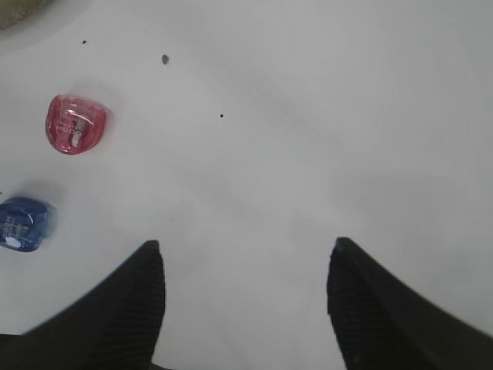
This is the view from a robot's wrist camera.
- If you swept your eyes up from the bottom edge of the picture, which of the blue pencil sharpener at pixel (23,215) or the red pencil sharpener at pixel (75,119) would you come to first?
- the blue pencil sharpener
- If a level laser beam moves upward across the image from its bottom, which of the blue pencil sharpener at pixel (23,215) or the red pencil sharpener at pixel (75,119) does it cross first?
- the blue pencil sharpener
